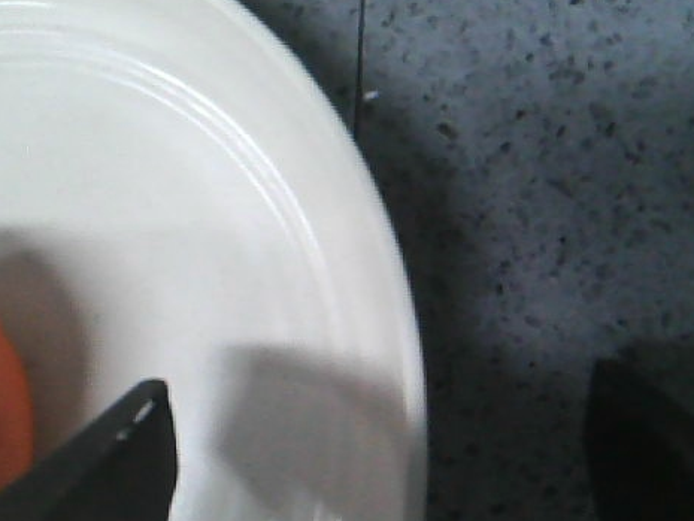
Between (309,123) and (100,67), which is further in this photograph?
(100,67)

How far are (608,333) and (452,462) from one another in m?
0.033

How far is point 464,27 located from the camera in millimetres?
136

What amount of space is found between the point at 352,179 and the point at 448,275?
31 millimetres

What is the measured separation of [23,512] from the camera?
3.16 inches

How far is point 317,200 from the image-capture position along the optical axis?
118mm

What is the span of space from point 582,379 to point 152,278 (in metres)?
0.080

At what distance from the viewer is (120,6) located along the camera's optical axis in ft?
0.445

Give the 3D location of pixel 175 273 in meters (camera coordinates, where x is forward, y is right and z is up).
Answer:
(0.139, -0.032, -0.002)

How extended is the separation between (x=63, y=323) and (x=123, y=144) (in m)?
0.036

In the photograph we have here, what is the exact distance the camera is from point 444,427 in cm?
12.4

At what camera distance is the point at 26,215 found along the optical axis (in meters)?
0.151

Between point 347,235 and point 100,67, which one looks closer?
point 347,235

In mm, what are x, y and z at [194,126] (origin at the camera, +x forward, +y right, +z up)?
(138, -28, 25)

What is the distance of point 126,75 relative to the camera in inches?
5.69

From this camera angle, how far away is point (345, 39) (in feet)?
0.467

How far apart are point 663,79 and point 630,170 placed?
1.8 cm

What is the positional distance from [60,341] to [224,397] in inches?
1.41

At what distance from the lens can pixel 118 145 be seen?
146 mm

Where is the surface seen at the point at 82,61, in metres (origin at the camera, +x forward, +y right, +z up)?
(0.147, -0.052, 0.040)
